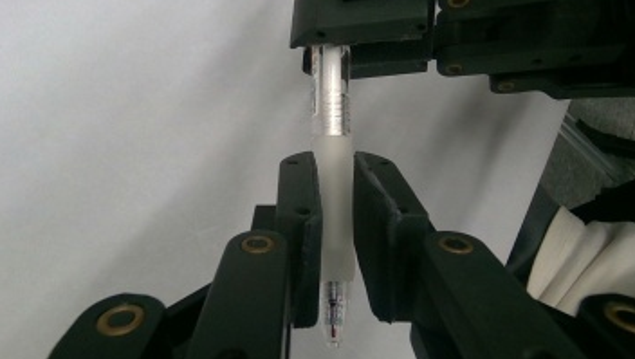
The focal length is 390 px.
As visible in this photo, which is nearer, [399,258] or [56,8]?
[399,258]

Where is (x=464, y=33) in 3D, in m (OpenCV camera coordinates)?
(0.048, -0.047, 0.128)

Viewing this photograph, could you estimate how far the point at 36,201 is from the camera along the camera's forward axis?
0.13m

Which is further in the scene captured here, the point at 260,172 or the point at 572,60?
the point at 260,172

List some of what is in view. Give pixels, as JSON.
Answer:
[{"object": "clear pen", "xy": [334, 118]}]

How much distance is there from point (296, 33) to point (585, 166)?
1.32 metres

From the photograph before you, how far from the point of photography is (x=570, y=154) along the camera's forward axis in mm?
1159

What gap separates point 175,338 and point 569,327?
6.5cm

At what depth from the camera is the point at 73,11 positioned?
0.15 metres

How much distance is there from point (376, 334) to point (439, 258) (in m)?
0.10

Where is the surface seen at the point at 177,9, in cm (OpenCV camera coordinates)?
(-5.8, -7.1, 16.1)

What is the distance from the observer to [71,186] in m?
0.13

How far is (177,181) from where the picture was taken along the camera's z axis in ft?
0.47

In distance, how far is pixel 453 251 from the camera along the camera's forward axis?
0.07 meters

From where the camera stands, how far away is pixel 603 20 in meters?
0.11

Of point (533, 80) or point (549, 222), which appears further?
point (549, 222)

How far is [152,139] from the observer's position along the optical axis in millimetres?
144

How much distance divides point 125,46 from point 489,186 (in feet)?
0.57
